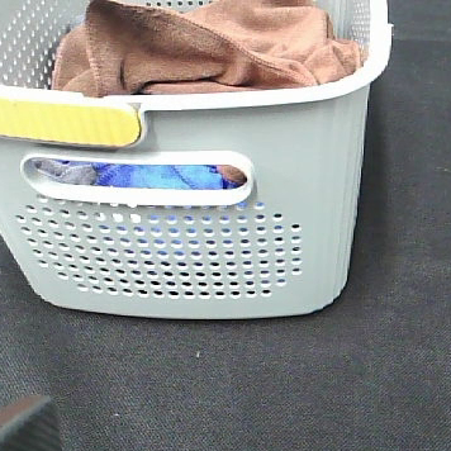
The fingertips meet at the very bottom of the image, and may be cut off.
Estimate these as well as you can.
**What's the distance from the claw tips to the brown towel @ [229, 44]?**
0.404 m

